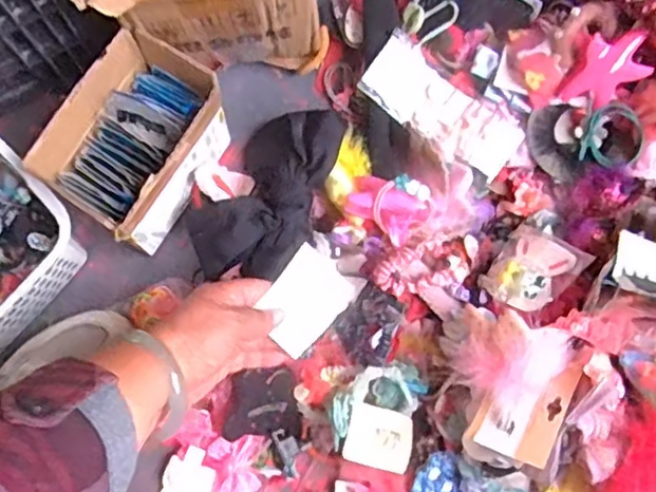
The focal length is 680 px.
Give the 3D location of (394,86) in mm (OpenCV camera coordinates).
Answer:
(60, -143, 606)

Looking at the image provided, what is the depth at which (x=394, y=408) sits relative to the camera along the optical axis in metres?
0.56

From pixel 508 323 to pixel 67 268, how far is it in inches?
14.28

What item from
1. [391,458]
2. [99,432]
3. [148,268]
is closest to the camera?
[99,432]

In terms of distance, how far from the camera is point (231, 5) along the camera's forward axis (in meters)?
0.51

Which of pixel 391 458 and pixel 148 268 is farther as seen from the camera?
pixel 148 268

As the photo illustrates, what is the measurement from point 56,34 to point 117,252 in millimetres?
193

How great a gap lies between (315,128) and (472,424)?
27.2 cm

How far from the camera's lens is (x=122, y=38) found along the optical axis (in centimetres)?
52.5

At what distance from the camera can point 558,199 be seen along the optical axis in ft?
2.00

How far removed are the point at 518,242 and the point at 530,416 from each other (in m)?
0.14

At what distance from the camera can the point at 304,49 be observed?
62.2 cm

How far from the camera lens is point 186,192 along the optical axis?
1.959 feet

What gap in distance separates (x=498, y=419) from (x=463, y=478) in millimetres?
65

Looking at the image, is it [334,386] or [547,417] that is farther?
[334,386]

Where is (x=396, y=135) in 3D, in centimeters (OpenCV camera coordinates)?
(6.2, -10.0, 61.0)

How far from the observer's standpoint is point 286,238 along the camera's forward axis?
0.58 metres

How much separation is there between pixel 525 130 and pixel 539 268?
0.14m

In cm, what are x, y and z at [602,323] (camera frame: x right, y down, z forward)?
(20.3, 5.7, 49.9)

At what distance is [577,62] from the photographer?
58.7 cm

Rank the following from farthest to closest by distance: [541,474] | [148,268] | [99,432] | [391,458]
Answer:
[148,268] → [391,458] → [541,474] → [99,432]

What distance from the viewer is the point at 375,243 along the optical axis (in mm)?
586
